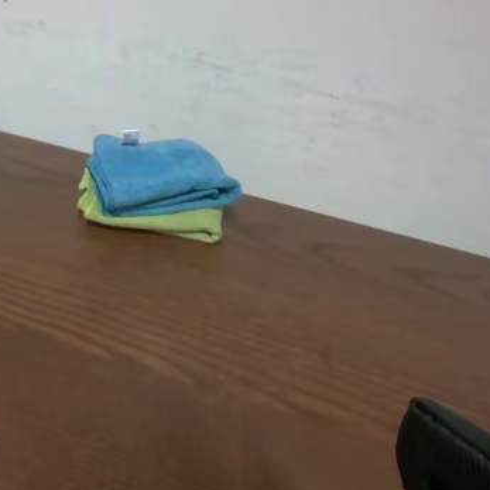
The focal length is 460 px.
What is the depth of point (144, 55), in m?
0.609
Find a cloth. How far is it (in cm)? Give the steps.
Position in the image: (158, 177)
Endpoints: (93, 174), (239, 184)
Span in pixels = √((239 − 93)² + (184 − 174)²) = 146 px
True span ≈ 15.7 cm
Distance from the camera = focal length × true span / span in pixels = 460 × 15.7 / 146 = 49.5 cm
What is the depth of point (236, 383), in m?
0.335
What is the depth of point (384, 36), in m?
0.538
